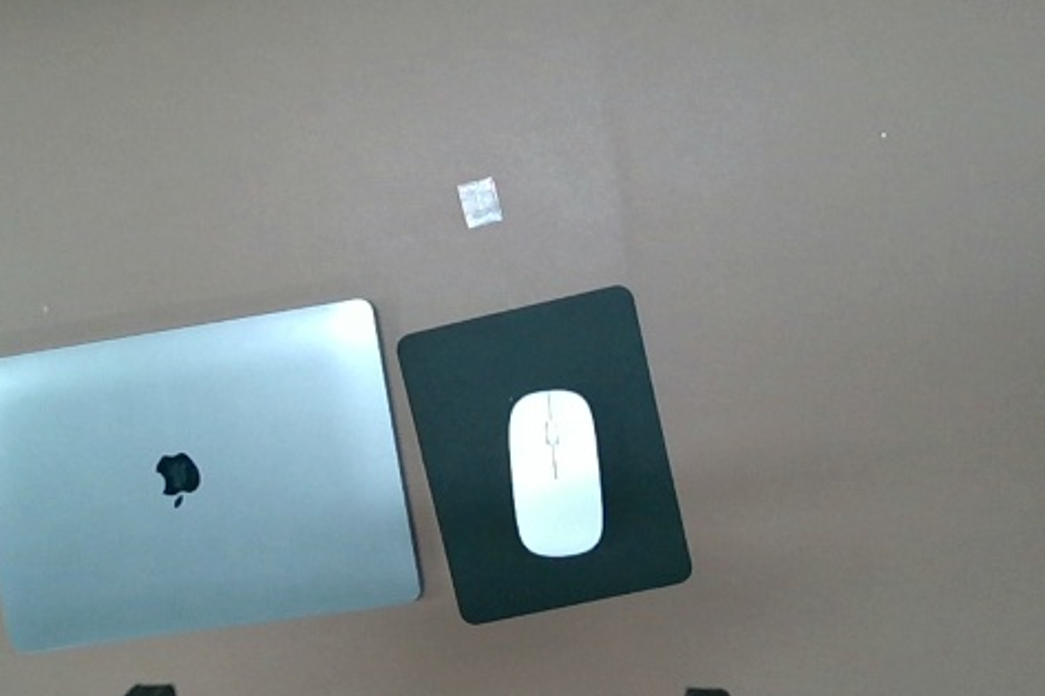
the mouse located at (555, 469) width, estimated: 0.059m
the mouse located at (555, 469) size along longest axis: 0.112m
